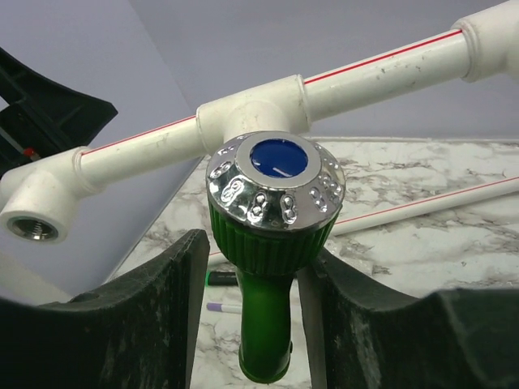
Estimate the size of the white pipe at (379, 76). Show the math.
Physical size ≈ 8.3 cm
Edge pixels: (307, 98), (467, 50)
Apparent size = √((467 - 307)² + (98 - 50)²) = 167 px
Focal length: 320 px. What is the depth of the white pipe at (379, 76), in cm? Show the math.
Distance = focal length · physical size / apparent size = 320 · 8.3 / 167 = 15.9 cm
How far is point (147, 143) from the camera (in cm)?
19.3
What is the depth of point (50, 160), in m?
0.203
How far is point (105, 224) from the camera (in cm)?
73.2
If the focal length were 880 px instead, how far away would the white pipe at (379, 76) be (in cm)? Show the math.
Distance = focal length · physical size / apparent size = 880 · 8.3 / 167 = 43.7 cm
